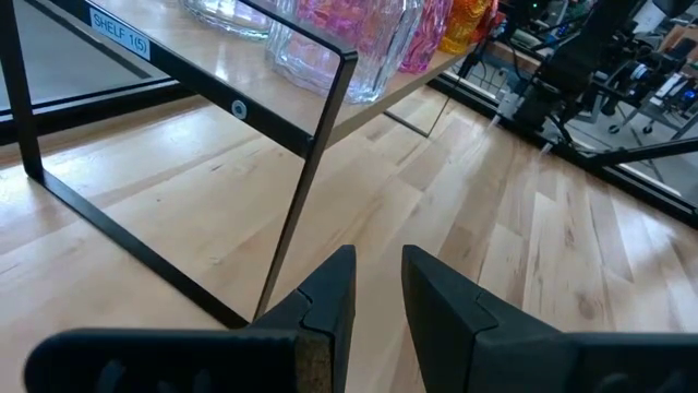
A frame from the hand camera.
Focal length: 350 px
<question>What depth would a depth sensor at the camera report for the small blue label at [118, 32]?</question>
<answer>Approximately 0.151 metres</answer>
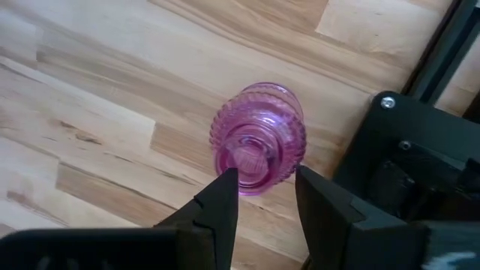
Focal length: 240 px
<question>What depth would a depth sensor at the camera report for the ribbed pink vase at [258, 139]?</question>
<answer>Approximately 0.123 metres</answer>
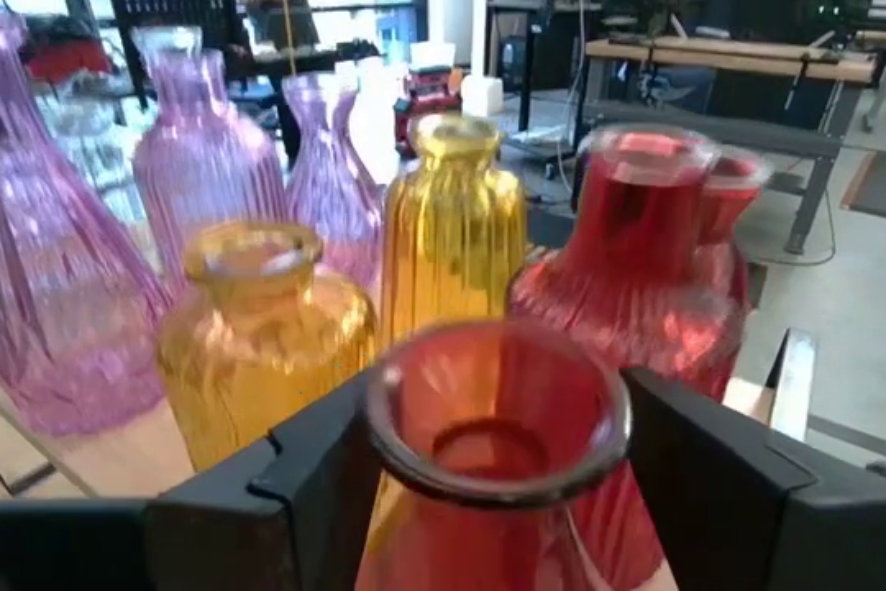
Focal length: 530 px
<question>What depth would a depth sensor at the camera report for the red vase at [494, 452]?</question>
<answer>Approximately 0.097 metres</answer>
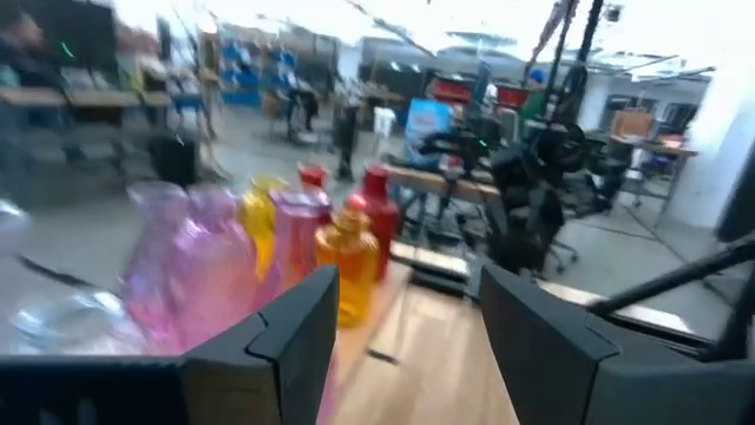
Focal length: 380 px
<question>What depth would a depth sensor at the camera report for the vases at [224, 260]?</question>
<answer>Approximately 0.241 metres</answer>
